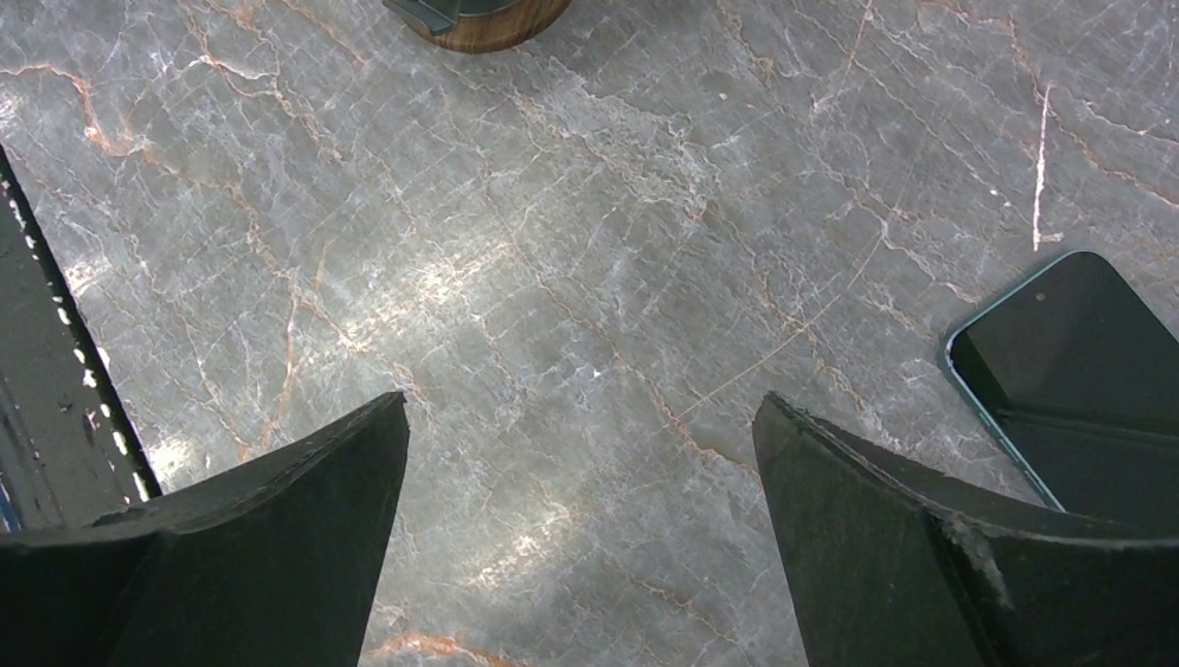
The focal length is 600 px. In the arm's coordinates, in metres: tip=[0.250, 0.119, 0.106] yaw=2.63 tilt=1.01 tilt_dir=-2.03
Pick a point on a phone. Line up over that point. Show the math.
Phone: pixel (1062, 360)
Spot straight below the gripper: (602, 404)
Error right in the picture ~ 0.173 m
Error up in the picture ~ 0.015 m
Picture right, in the arm's axes = (cos(yaw), sin(yaw)) = (cos(2.63), sin(2.63)) = (-0.872, 0.490)
Picture up, in the arm's axes = (-sin(yaw), cos(yaw)) = (-0.490, -0.872)
Move = error right * picture right + error up * picture up = 0.173 * (-0.872, 0.490) + 0.015 * (-0.490, -0.872) = (-0.158, 0.072) m
Target = tip + move = (0.250, 0.119) + (-0.158, 0.072) = (0.092, 0.191) m
Distance to move = sqrt((-0.158)**2 + 0.072**2) = 0.174 m
Lined up before the move (within 0.02 m)? 0.174 >= 0.02, so no
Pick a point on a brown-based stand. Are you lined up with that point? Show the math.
Brown-based stand: pixel (488, 34)
Spot straight below the gripper: (602, 404)
Error right in the picture ~ -0.048 m
Error up in the picture ~ 0.161 m
Picture right, in the arm's axes = (cos(yaw), sin(yaw)) = (cos(2.63), sin(2.63)) = (-0.872, 0.490)
Picture up, in the arm's axes = (-sin(yaw), cos(yaw)) = (-0.490, -0.872)
Move = error right * picture right + error up * picture up = -0.048 * (-0.872, 0.490) + 0.161 * (-0.490, -0.872) = (-0.037, -0.164) m
Target = tip + move = (0.250, 0.119) + (-0.037, -0.164) = (0.213, -0.045) m
Distance to move = sqrt((-0.037)**2 + (-0.164)**2) = 0.168 m
Lined up (within 0.02 m)? 0.168 >= 0.02, so no
